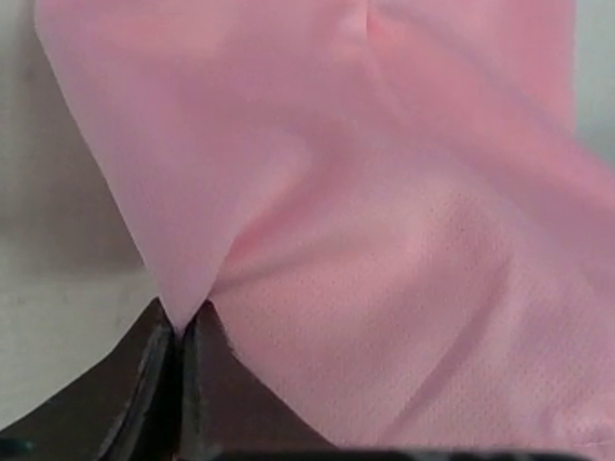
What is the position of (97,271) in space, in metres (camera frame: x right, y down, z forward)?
(-0.072, 0.014, 0.238)

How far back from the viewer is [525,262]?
189 millimetres

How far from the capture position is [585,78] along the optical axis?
13.41 inches

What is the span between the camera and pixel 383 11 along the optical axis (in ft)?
0.81

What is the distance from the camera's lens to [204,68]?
211 millimetres

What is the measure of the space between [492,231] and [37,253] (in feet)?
0.46

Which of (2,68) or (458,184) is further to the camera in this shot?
(2,68)

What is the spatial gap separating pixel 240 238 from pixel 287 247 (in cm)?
1.1

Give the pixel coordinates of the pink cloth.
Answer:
(360,58)

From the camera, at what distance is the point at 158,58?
0.20 m

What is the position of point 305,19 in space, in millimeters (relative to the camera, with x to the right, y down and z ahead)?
(-1, -68, 231)

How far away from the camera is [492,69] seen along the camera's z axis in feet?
0.90

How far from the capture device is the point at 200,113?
0.20 m

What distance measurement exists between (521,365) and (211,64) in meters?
0.12

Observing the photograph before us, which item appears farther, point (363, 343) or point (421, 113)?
point (421, 113)

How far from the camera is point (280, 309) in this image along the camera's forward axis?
15.9cm

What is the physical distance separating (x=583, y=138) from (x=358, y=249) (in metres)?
0.22

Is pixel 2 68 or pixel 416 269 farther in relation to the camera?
pixel 2 68
